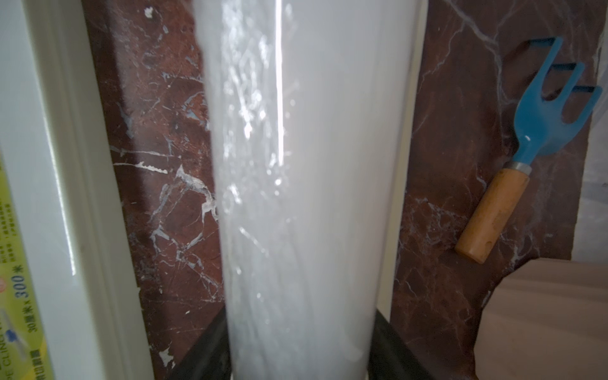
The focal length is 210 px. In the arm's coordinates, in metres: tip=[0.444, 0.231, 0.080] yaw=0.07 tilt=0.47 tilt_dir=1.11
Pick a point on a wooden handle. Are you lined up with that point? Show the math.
Wooden handle: at (480, 235)
Where the gripper would land: (275, 255)
Gap right in the image ≈ 0.169 m
Gap up in the image ≈ 0.012 m
Image right, in the arm's axes = (cos(yaw), sin(yaw)) = (cos(0.07), sin(0.07)) = (0.998, 0.070)
Image up, in the arm's axes = (-sin(yaw), cos(yaw)) = (-0.070, 0.998)
Move = gap right × image right + gap up × image up = 0.169 × (0.998, 0.070) + 0.012 × (-0.070, 0.998) = (0.168, 0.024) m
Target = tip + move = (0.444, 0.231) + (0.168, 0.024) = (0.612, 0.255) m
Length of the move = √(0.168² + 0.024²) = 0.170 m
Lined up (within 0.02 m)? 0.170 ≥ 0.02, so no
